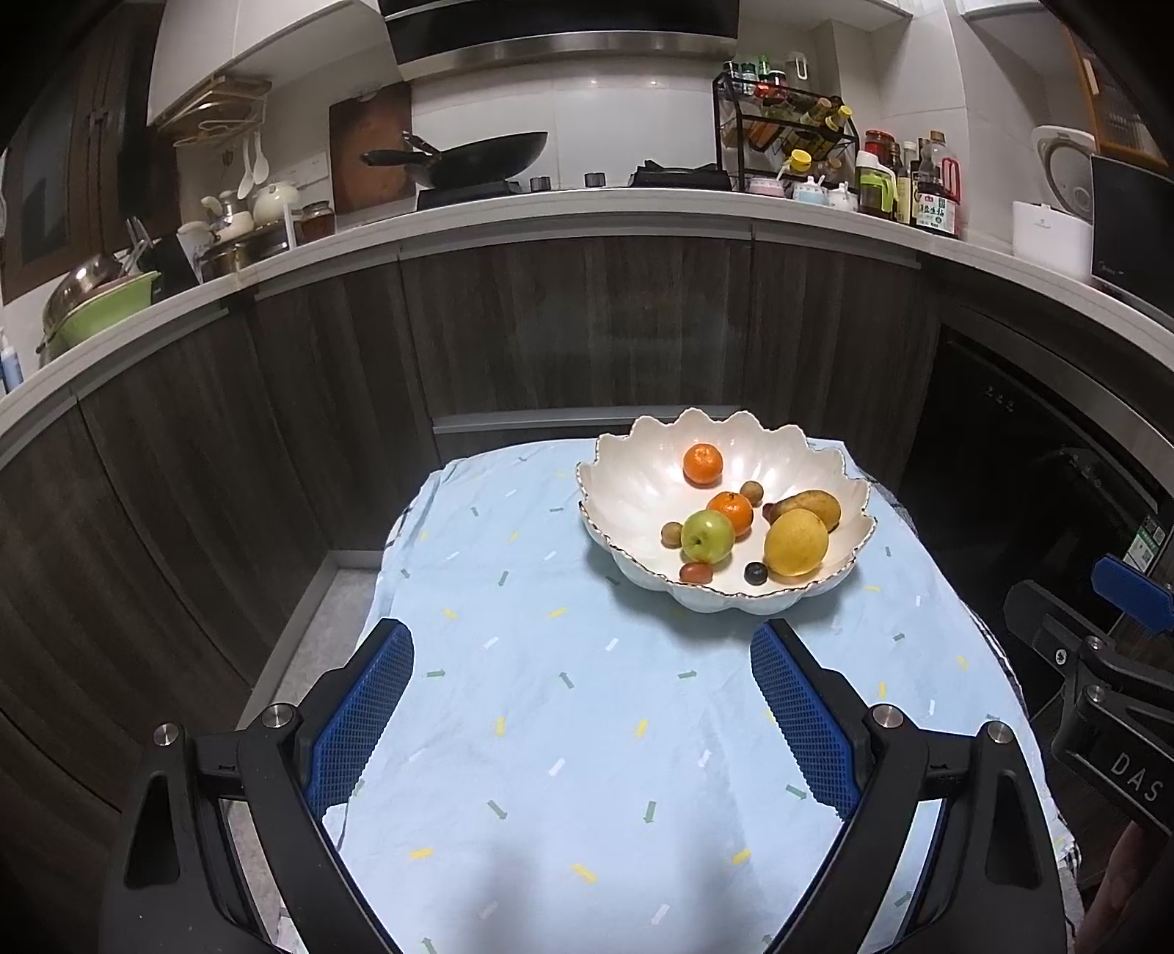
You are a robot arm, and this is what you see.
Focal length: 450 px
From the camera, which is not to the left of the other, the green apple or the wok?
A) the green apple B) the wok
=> A)
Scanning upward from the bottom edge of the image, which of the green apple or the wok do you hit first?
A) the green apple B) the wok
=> A)
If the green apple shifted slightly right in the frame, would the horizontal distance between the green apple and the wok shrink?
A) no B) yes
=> A)
